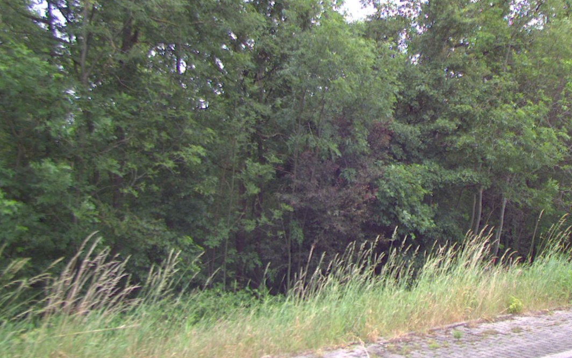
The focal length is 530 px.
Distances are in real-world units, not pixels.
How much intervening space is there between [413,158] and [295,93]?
4.22m

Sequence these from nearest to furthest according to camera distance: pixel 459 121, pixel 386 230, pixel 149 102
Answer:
1. pixel 149 102
2. pixel 459 121
3. pixel 386 230

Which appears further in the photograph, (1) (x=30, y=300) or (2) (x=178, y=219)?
(2) (x=178, y=219)

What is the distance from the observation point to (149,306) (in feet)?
35.0

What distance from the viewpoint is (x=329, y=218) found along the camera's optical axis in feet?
40.0

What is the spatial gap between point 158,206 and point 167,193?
1328 millimetres

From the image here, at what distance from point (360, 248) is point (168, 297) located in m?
5.34

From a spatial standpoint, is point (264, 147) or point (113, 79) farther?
point (264, 147)

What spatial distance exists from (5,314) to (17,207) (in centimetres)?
183

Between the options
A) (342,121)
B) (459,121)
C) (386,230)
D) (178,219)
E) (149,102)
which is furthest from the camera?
(386,230)

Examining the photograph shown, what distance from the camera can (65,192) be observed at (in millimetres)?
9751

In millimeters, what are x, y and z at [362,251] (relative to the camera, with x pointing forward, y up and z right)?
(14783, -1943, 2166)

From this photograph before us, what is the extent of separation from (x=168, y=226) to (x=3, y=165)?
3.37 metres

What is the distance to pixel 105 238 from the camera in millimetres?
9850

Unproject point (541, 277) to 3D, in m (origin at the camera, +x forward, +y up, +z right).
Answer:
(7.73, -1.43, 3.89)

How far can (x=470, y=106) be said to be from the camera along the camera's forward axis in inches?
549

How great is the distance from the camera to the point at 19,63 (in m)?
8.26

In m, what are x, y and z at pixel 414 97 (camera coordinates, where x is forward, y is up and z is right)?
(14.76, 2.18, 3.61)

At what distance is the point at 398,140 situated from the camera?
48.1 feet

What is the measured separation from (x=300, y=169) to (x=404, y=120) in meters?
4.16

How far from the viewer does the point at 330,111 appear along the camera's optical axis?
47.4 feet

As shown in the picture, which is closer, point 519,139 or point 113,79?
point 113,79

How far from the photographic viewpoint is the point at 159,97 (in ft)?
32.8
